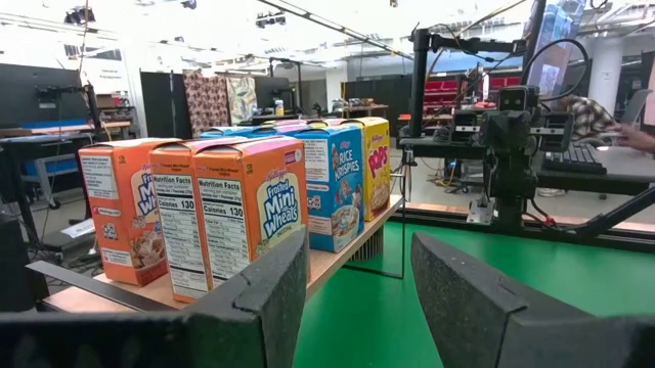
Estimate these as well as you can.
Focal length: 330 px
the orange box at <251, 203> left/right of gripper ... left
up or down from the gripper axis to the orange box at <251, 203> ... down
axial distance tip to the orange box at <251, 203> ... 9.6 cm
